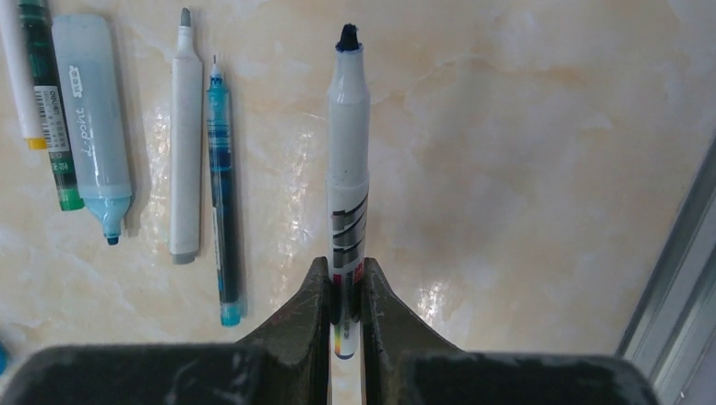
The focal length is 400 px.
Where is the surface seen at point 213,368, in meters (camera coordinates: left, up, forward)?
(0.012, -0.014, 0.033)

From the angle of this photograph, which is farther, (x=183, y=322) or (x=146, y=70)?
(x=183, y=322)

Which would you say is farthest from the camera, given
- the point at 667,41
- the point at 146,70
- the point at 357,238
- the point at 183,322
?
the point at 183,322

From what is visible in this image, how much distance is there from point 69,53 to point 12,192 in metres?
0.09

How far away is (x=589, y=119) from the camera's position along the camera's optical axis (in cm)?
15.4

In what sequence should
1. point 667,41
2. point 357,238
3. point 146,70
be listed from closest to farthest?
point 357,238 < point 667,41 < point 146,70

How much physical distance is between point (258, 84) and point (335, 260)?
9.9 cm

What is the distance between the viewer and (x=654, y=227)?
15.7cm

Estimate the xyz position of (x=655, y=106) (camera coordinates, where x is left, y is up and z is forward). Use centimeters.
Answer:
(-11.2, 3.6, 14.9)

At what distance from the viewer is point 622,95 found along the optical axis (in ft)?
0.49

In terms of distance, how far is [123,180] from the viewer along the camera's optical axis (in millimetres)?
185

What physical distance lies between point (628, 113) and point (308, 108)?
0.414 feet

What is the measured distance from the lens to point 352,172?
3.62 inches

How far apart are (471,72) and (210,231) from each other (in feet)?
0.45

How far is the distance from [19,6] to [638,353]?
0.31 m

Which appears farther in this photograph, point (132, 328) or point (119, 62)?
point (132, 328)

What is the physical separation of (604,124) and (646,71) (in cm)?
2.3

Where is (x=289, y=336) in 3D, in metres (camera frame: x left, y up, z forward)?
(0.013, -0.026, 0.077)

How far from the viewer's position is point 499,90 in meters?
0.16

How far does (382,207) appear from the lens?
175 millimetres

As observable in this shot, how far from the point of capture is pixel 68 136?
0.19 m

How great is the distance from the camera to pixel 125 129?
0.619ft

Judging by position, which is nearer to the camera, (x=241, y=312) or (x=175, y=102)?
(x=175, y=102)
